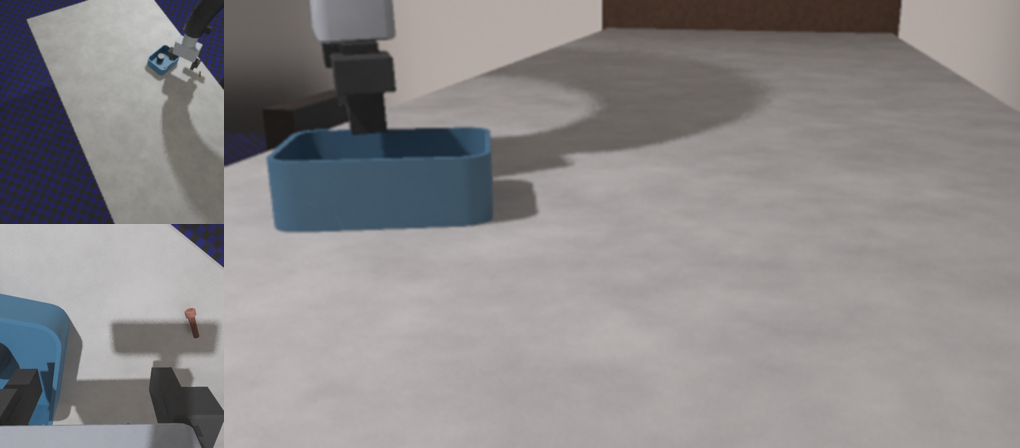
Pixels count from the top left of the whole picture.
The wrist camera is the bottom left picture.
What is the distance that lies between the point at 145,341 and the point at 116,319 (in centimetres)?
3.3

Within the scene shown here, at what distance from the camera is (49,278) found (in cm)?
13.2

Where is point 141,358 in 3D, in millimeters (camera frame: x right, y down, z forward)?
(28, 20, 170)

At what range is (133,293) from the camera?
141 millimetres

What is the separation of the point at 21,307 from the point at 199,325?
0.139 metres

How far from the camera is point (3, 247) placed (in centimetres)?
12.2

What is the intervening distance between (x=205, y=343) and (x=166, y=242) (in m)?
0.094

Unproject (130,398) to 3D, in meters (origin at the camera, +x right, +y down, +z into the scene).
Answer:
(0.019, 0.067, 0.195)

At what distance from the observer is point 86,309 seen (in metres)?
0.145

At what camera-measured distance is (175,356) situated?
0.562 feet

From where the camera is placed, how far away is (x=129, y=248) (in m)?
0.126

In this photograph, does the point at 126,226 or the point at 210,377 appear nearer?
the point at 126,226

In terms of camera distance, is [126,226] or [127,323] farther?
[127,323]

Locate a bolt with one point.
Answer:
[192,321]

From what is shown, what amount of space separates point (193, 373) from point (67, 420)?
14.4 centimetres

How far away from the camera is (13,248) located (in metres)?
0.122

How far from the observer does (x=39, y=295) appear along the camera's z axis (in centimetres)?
13.8

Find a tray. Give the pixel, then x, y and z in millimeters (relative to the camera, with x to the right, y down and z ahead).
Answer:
[35,348], at (-64, 10, 156)

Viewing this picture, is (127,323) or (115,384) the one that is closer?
(127,323)
